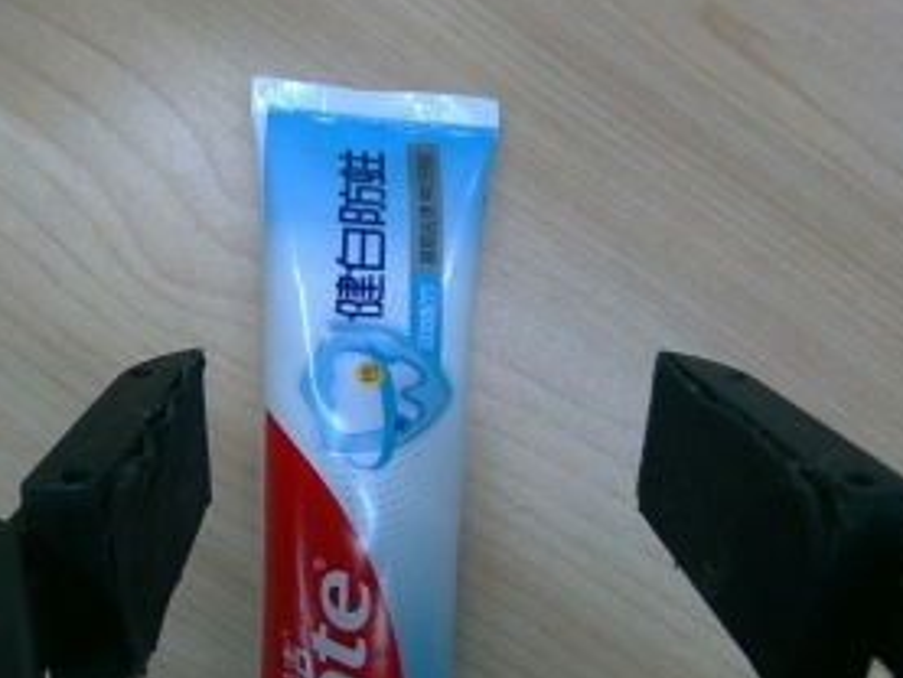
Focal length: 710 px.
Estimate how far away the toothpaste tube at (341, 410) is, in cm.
15.2
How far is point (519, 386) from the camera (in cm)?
17.2
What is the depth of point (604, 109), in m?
0.18
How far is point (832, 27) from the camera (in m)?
0.18
